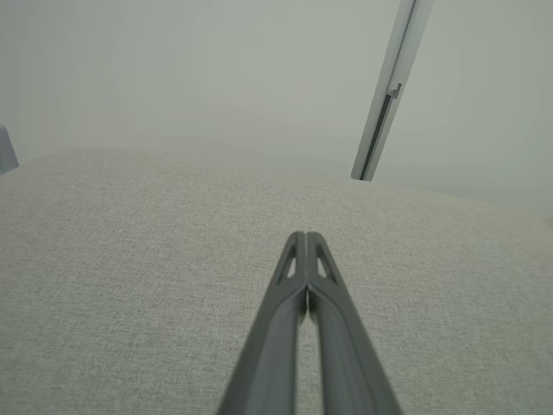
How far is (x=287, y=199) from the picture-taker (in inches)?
14.26

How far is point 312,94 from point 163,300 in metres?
0.620

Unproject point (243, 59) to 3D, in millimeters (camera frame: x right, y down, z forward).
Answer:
(-75, -344, 678)

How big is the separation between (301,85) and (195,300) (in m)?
0.611

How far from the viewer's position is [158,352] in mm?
181

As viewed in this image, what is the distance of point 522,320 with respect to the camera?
0.219 meters

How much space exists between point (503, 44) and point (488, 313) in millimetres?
664

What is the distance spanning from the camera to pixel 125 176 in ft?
1.244

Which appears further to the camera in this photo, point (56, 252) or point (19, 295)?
point (56, 252)

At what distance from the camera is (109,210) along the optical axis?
0.999 feet

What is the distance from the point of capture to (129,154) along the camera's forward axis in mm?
457

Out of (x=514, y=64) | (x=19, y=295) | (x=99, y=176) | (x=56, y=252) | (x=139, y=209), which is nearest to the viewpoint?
(x=19, y=295)

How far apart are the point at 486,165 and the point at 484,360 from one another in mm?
711

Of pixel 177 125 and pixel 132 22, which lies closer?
pixel 132 22

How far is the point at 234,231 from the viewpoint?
0.288 m

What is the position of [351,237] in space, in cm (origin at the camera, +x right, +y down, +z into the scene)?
(8.1, 3.2, 29.8)

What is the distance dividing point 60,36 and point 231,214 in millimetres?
710

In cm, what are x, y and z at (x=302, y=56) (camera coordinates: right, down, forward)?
(5.9, -34.8, 65.9)

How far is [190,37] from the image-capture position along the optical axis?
0.668 m

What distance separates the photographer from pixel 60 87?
757 mm

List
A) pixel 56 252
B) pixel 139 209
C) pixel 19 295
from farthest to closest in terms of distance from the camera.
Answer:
1. pixel 139 209
2. pixel 56 252
3. pixel 19 295

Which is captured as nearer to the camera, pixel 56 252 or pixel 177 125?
pixel 56 252

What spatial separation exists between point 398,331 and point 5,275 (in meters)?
0.300
